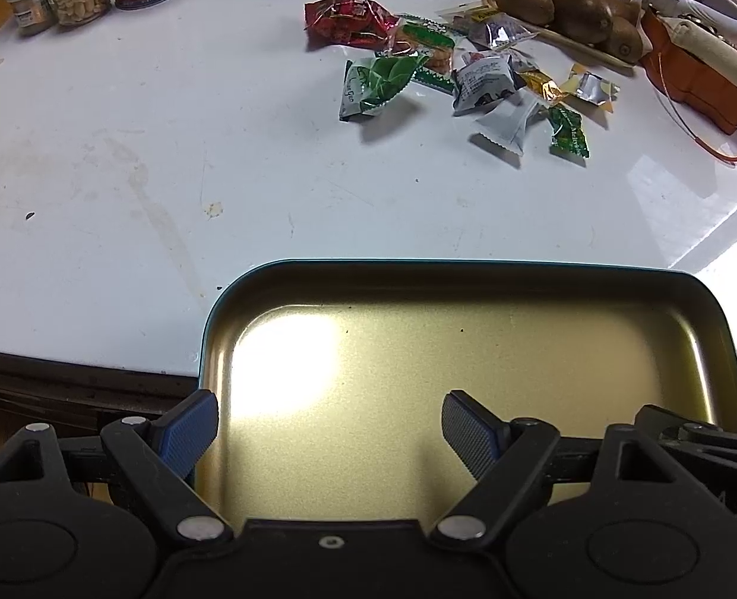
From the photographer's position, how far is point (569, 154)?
30.5 cm

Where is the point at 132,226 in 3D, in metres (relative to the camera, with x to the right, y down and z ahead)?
(-0.138, -0.043, 0.232)

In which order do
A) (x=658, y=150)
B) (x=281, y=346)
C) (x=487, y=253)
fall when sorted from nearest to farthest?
(x=281, y=346) < (x=487, y=253) < (x=658, y=150)

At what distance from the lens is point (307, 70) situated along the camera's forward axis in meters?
0.307

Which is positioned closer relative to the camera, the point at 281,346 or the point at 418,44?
the point at 281,346

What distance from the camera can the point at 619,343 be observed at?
0.236m

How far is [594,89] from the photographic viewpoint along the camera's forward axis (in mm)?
328

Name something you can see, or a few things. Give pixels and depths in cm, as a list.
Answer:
- green pack (377, 82): 26.5 cm
- red pack (350, 19): 31.3 cm
- gold metal tray (448, 274): 21.8 cm

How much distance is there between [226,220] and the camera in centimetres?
24.1

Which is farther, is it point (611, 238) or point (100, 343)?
point (611, 238)

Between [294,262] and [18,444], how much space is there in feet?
0.455

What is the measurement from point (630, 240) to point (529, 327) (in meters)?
0.125

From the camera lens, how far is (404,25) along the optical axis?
314 mm

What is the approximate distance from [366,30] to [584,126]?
198 millimetres

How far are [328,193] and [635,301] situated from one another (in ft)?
0.673

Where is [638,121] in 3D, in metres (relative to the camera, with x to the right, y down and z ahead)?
(0.267, -0.170, 0.348)

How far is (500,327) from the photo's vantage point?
23.0 cm

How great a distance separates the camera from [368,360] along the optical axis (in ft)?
0.701
